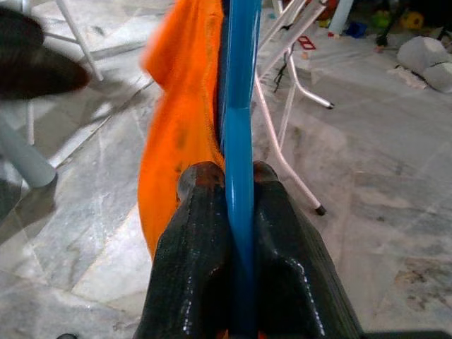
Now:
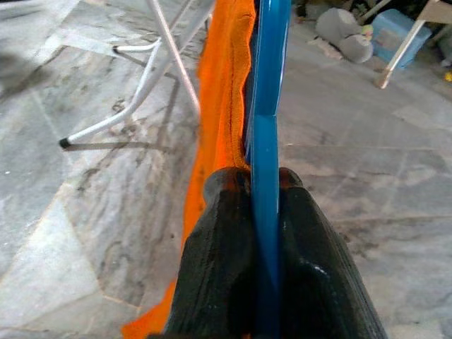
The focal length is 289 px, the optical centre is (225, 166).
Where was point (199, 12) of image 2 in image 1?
[280, 45]
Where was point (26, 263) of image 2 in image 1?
[114, 251]
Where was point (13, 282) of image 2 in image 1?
[103, 265]
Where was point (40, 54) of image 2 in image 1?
[141, 80]
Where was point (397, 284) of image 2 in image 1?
out of view
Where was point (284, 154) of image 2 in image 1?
[354, 181]
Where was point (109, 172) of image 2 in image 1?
hidden
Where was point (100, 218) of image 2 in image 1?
hidden
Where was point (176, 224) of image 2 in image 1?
hidden
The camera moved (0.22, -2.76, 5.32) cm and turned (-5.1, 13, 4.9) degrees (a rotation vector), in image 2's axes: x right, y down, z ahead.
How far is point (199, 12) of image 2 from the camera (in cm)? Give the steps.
In image 1: (280, 45)
Lens distortion: small
With the camera's turn undone = (280, 45) rotated by (5.1, -13, -4.9) degrees = (203, 14)
Shift in x = 203 - 199 = 4 px, too small to triangulate
Estimated depth: about 57.8 cm
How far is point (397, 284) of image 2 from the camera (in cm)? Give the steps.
In image 1: out of view, so can't triangulate
Estimated depth: about 83.8 cm
